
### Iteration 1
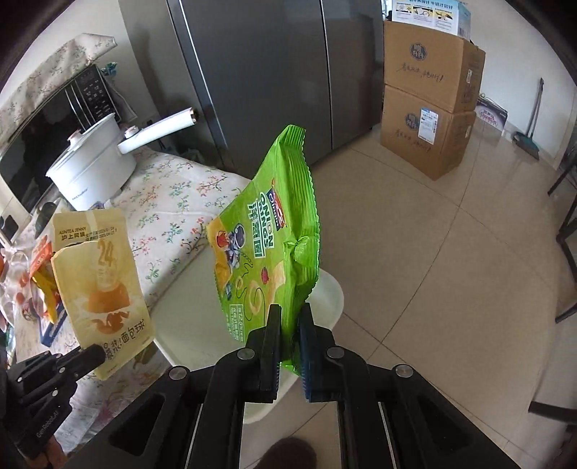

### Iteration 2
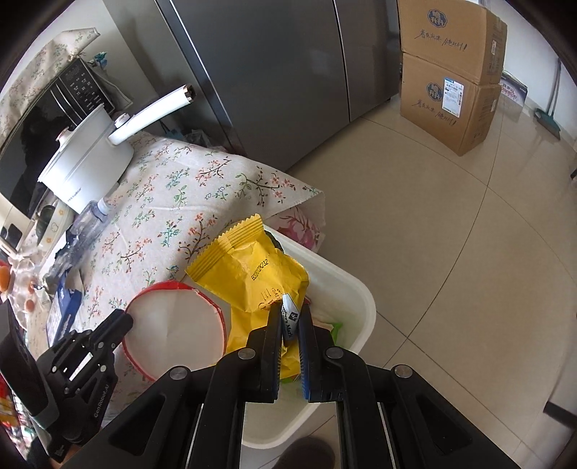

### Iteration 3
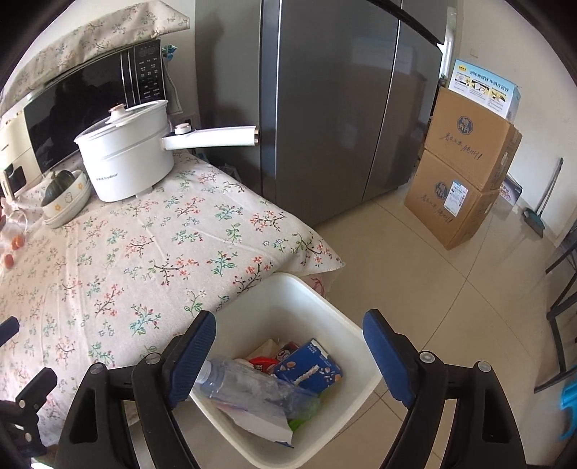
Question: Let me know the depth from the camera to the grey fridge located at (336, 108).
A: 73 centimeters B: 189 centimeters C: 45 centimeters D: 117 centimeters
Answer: C

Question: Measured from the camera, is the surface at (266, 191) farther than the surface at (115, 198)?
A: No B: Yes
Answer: B

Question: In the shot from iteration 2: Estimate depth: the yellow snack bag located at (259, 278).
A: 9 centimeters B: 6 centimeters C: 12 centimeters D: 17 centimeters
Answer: C

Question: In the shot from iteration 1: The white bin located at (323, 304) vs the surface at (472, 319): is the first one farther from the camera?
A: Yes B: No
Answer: B

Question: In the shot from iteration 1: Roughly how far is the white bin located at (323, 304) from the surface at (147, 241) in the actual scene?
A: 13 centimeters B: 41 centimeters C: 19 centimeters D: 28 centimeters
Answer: D

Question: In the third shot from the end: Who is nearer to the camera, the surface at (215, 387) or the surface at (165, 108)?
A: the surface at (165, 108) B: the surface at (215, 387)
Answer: B

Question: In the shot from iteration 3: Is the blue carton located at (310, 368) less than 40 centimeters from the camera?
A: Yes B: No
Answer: A

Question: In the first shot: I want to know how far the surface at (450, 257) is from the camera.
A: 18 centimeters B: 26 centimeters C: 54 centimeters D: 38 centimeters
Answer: C

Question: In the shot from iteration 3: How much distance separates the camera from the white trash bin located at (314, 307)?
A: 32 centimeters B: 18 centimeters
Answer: A

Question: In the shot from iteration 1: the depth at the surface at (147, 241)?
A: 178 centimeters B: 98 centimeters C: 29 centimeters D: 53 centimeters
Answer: C

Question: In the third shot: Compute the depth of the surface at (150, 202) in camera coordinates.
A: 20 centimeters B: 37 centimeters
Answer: B

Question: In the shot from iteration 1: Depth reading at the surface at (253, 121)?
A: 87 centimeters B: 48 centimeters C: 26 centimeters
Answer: B

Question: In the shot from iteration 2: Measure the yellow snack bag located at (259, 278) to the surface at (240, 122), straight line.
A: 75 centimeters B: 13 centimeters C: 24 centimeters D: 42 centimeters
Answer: D

